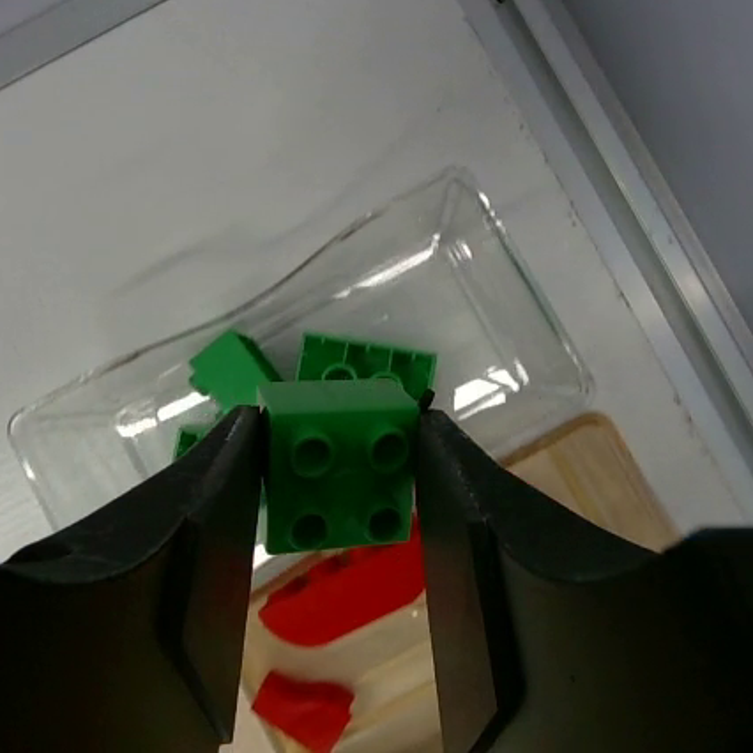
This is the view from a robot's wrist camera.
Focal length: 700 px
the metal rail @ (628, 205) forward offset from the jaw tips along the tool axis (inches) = 5.7
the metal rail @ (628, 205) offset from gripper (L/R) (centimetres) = 11.9 right
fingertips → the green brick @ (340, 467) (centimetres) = 1.7
